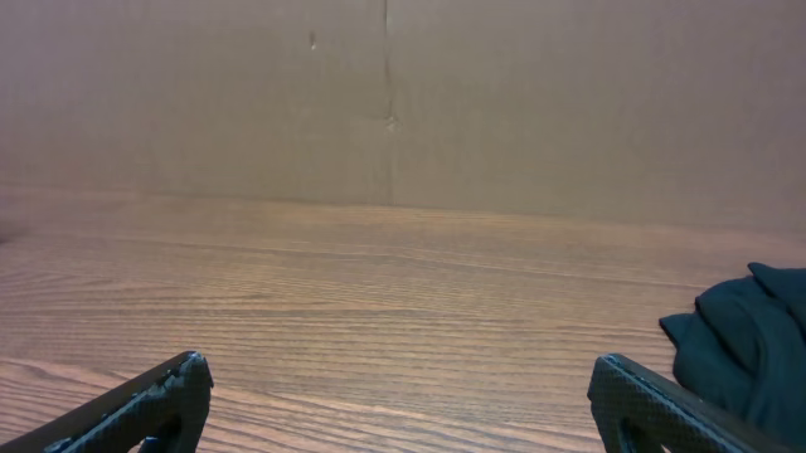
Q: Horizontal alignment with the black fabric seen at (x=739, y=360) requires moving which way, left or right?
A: Right.
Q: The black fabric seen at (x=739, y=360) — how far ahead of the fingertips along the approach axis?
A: 17.2 cm.
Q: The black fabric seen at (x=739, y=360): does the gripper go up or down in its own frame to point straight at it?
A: Down.
